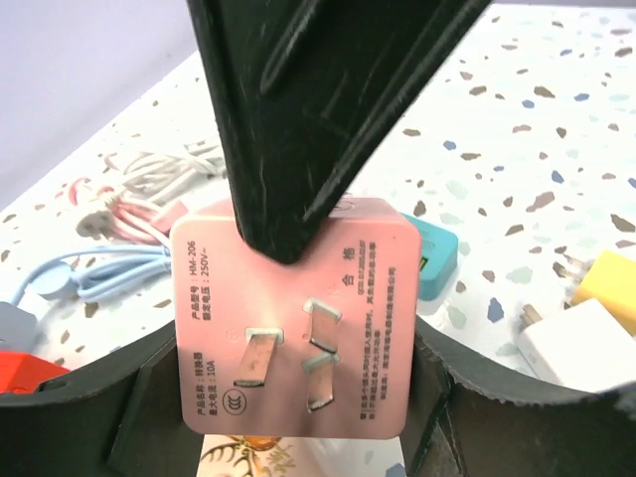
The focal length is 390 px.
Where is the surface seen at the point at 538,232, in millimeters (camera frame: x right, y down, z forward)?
(176, -8, 316)

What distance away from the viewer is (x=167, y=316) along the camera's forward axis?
345 millimetres

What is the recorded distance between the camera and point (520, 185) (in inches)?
13.70

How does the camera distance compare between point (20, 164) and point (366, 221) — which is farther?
point (20, 164)

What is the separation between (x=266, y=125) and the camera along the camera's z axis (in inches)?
2.93

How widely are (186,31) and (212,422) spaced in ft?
2.40

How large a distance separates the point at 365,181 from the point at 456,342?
12.13 inches

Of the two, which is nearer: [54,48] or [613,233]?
[613,233]

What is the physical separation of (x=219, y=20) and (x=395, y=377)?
3.41 inches

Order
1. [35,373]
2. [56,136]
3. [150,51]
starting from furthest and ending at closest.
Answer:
1. [150,51]
2. [56,136]
3. [35,373]

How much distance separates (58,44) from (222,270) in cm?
61.1

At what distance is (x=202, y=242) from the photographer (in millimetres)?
88

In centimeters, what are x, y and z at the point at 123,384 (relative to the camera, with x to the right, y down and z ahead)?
(-3.8, 2.7, 7.3)

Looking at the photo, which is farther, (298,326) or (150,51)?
(150,51)

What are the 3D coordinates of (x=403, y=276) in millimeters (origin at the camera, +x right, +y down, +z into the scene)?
(19, 8, 90)

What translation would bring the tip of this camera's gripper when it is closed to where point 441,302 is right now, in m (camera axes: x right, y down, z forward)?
(0.099, 0.023, 0.150)

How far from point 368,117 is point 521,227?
0.29m

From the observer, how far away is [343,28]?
2.72 inches

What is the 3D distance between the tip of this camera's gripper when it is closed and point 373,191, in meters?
0.25

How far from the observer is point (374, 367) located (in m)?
0.10

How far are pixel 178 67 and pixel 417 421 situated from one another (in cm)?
69.3

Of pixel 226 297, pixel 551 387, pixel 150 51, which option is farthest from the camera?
pixel 150 51

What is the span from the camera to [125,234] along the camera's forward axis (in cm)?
36.9

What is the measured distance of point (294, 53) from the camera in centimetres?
7.0

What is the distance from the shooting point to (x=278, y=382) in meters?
0.10

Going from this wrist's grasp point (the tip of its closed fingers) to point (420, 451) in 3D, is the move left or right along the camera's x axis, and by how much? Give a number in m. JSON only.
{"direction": "right", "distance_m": 0.031}

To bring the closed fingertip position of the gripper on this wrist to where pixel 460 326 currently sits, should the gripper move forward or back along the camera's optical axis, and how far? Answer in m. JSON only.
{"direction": "forward", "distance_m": 0.136}
